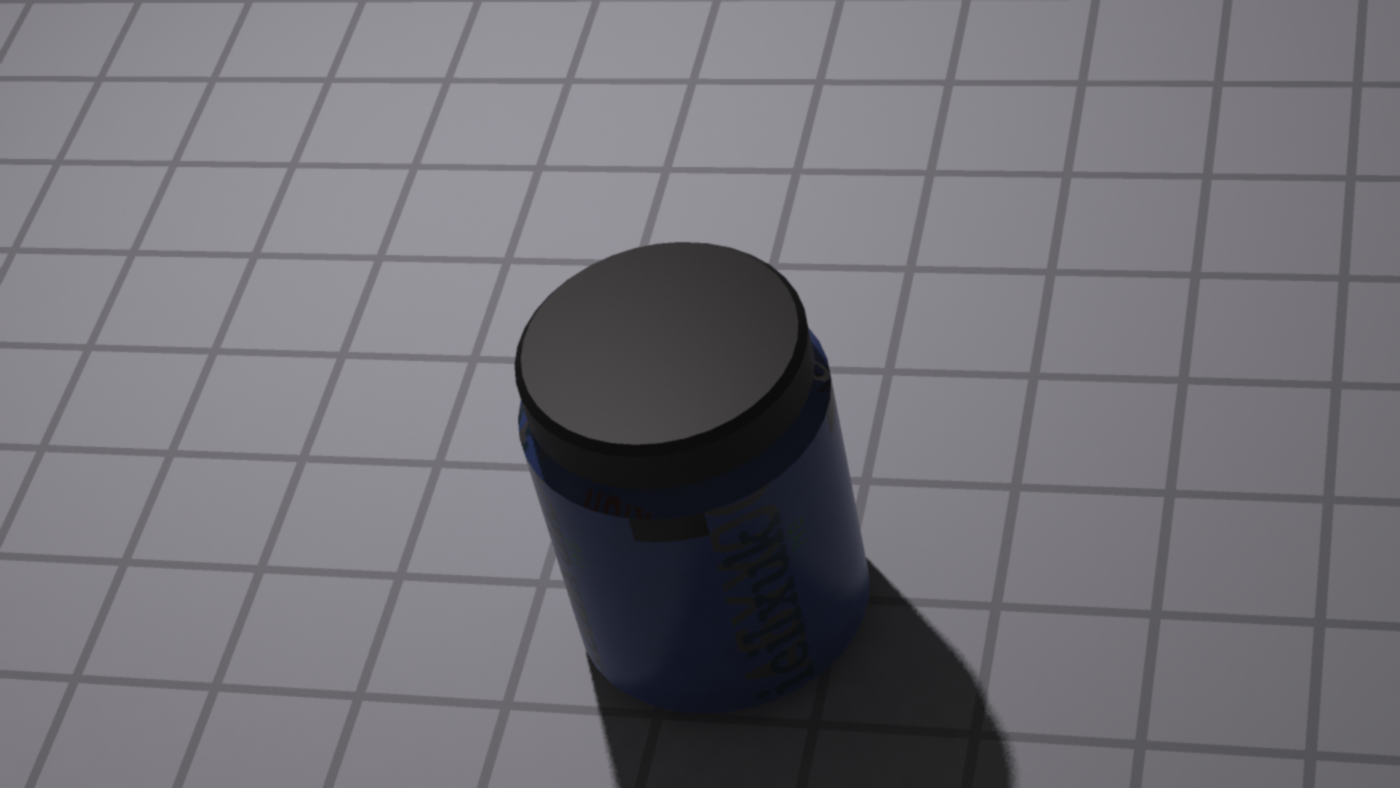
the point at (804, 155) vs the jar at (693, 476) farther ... point at (804, 155)
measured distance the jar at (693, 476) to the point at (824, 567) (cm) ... 6
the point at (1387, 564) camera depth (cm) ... 71
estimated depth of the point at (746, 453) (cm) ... 65
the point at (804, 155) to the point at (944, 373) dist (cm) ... 10
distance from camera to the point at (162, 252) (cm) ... 87
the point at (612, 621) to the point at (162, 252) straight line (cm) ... 25
